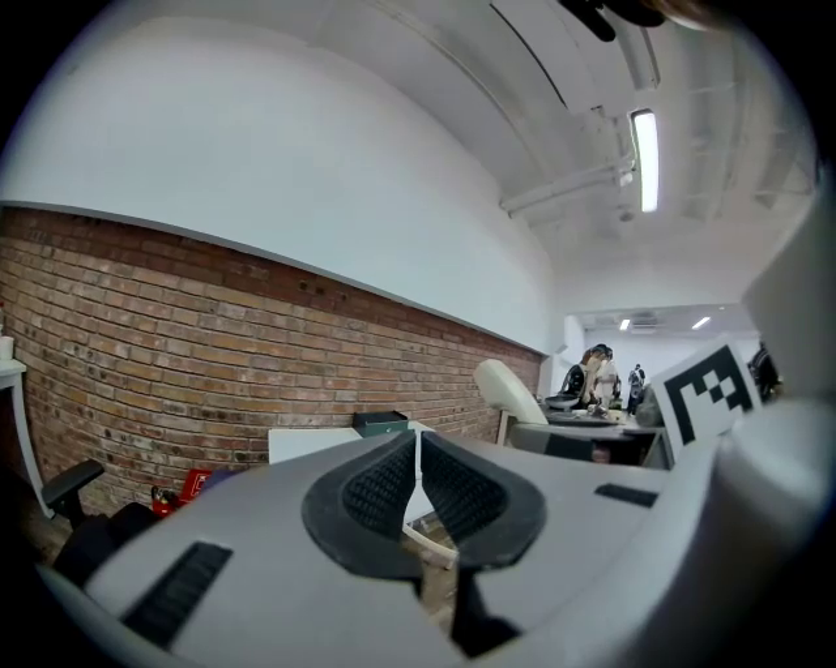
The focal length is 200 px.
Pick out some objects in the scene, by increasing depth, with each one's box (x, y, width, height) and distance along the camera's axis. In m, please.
1. white side table: [268, 420, 189, 144]; 0.591 m
2. dark green box: [353, 411, 56, 26]; 0.829 m

